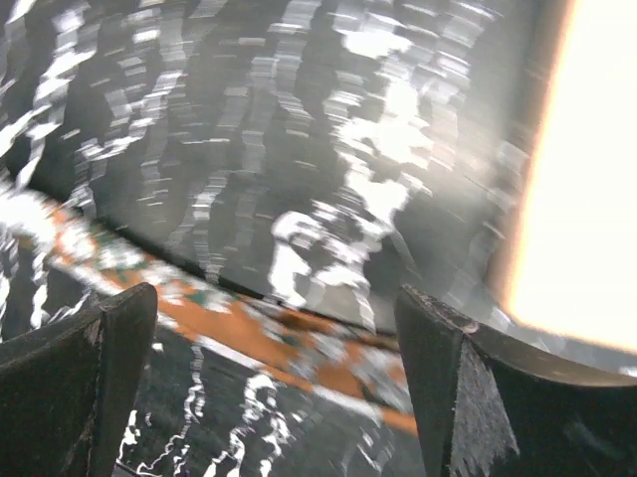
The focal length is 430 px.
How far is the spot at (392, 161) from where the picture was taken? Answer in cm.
roughly 23.3cm
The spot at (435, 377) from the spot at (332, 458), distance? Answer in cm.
roughly 18.1cm
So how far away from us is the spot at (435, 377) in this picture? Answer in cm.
roughly 11.0cm
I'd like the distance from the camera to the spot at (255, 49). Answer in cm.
roughly 24.0cm
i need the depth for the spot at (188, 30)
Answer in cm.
roughly 24.6cm
